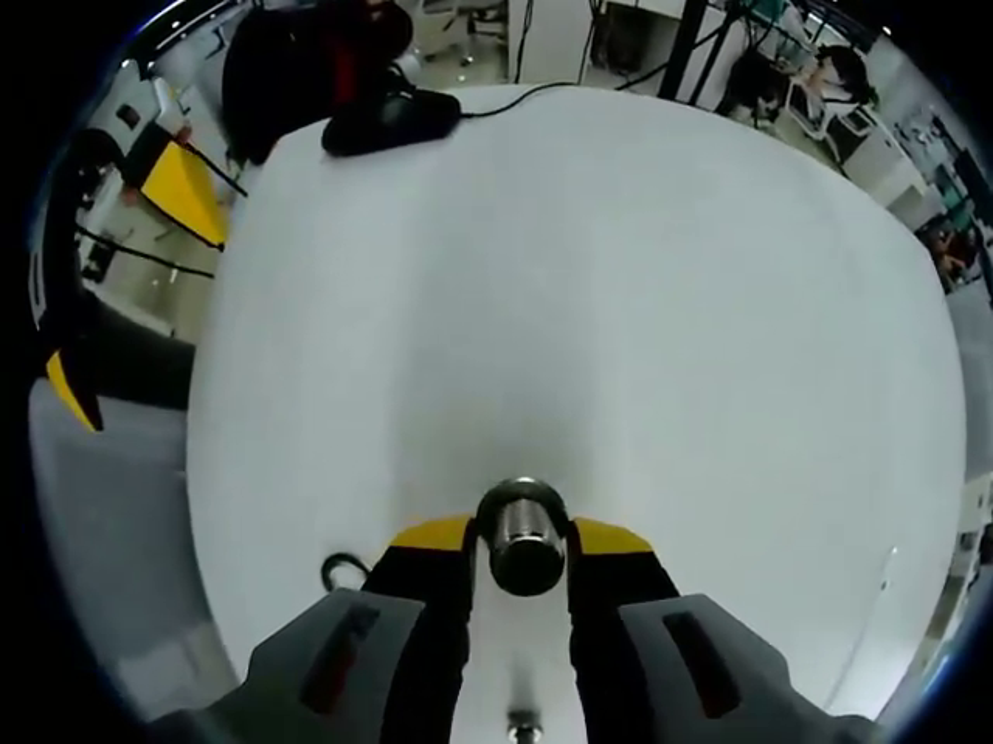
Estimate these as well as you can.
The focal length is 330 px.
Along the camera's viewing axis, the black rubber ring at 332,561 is 13 centimeters out.
